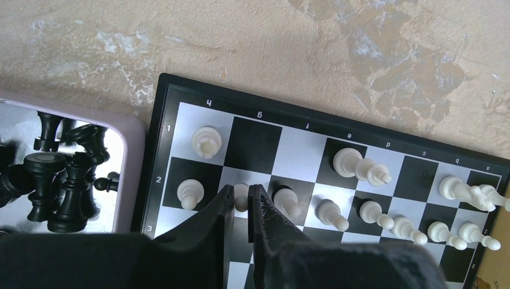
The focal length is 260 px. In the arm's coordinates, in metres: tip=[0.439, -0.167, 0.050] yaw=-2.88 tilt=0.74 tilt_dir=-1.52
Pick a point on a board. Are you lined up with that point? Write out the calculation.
Board: pixel (284, 138)
Where the gripper would land if lowered straight down: (241, 183)
Gap right in the image ≈ 0.027 m
Gap up in the image ≈ 0.028 m
Image right, in the arm's axes = (cos(yaw), sin(yaw)) = (cos(-2.88), sin(-2.88)) = (-0.966, -0.259)
Image up, in the arm's axes = (-sin(yaw), cos(yaw)) = (0.259, -0.966)
Move = gap right * image right + gap up * image up = 0.027 * (-0.966, -0.259) + 0.028 * (0.259, -0.966) = (-0.019, -0.034) m
Target = tip + move = (0.439, -0.167) + (-0.019, -0.034) = (0.420, -0.201) m
Distance to move = sqrt((-0.019)^2 + (-0.034)^2) = 0.039 m
Lined up (within 0.02 m)? 0.039 >= 0.02, so no
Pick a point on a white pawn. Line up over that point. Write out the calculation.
White pawn: pixel (470, 232)
Where the gripper would land if lowered straight down: (241, 183)
Gap right in the image ≈ 0.180 m
Gap up in the image ≈ -0.047 m
Image right, in the arm's axes = (cos(yaw), sin(yaw)) = (cos(-2.88), sin(-2.88)) = (-0.966, -0.259)
Image up, in the arm's axes = (-sin(yaw), cos(yaw)) = (0.259, -0.966)
Move = gap right * image right + gap up * image up = 0.180 * (-0.966, -0.259) + (-0.047) * (0.259, -0.966) = (-0.186, -0.001) m
Target = tip + move = (0.439, -0.167) + (-0.186, -0.001) = (0.253, -0.168) m
Distance to move = sqrt((-0.186)^2 + (-0.001)^2) = 0.186 m
Already lined up (within 0.02 m)? 0.186 >= 0.02, so no
